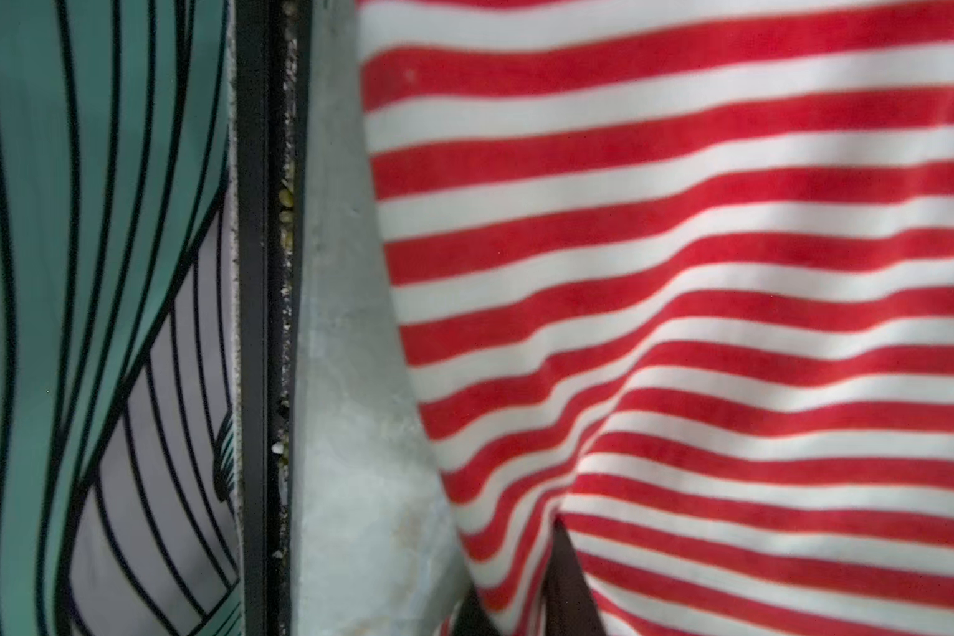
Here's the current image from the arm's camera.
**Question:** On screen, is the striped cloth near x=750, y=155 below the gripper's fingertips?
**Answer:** No.

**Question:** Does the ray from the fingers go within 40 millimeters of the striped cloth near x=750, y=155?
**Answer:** No.

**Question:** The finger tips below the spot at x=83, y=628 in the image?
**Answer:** No.

